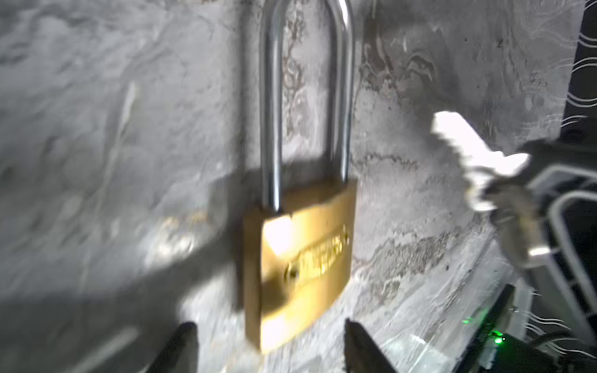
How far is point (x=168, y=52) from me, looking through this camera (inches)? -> Around 3.0 inches.
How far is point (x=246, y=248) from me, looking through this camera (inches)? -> Around 4.0 inches.
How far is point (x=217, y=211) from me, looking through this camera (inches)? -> Around 3.8 inches.
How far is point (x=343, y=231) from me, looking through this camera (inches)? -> Around 4.9 inches.
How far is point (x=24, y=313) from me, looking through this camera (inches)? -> Around 2.6 inches.
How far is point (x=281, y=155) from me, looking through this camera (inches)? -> Around 3.9 inches.
